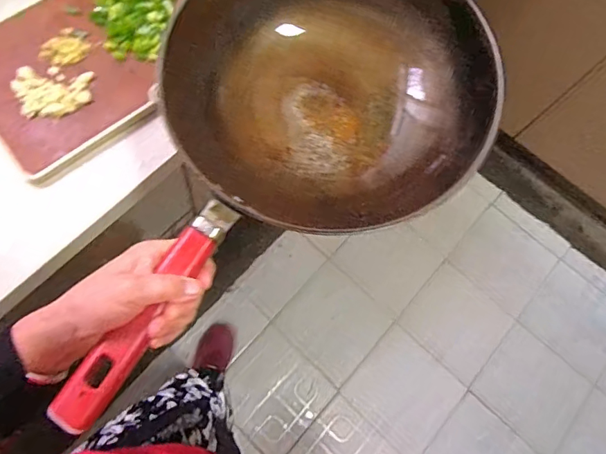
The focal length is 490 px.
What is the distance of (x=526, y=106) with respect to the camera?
147.8 cm

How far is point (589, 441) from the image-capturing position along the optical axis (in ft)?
4.784

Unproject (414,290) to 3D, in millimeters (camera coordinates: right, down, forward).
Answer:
(323, 181, 1529)

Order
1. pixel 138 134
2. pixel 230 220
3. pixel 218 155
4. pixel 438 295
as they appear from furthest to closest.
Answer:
1. pixel 438 295
2. pixel 138 134
3. pixel 218 155
4. pixel 230 220

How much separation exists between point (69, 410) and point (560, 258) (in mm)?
1562

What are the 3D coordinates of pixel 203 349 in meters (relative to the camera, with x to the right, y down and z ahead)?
(-0.288, 0.342, 1.427)

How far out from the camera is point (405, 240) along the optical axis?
150.6cm

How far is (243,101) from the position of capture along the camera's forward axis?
53.4cm

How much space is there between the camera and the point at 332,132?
0.546 metres

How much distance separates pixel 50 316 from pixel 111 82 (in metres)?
0.446

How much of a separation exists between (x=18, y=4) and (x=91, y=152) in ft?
1.049

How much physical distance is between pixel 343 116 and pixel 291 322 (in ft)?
3.306

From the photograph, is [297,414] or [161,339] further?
[297,414]

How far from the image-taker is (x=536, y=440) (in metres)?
1.424

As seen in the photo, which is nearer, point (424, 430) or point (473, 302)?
point (424, 430)

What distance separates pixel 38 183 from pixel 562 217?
1.574m

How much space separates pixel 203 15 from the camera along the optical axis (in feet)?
1.677

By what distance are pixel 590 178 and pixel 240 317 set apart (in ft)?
3.858

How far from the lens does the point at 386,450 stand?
139.6cm

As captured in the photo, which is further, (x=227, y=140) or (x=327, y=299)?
(x=327, y=299)

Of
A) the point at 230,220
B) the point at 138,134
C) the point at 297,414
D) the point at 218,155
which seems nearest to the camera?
the point at 230,220

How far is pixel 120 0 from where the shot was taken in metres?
0.736

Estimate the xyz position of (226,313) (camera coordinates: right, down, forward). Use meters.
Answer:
(-0.229, 0.247, 1.462)
